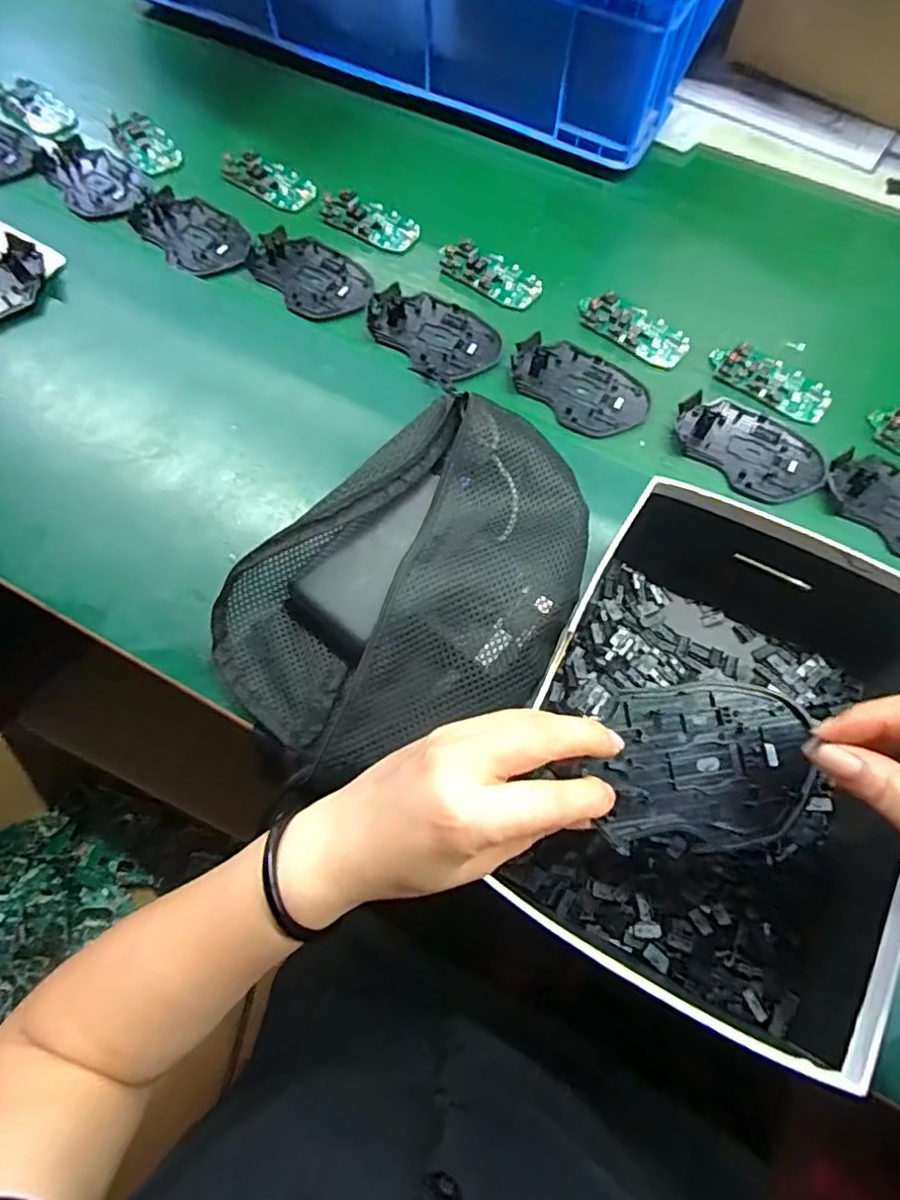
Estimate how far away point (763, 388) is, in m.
0.489
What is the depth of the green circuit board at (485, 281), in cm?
53.5
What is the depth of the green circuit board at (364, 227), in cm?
55.9
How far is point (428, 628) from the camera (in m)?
0.366
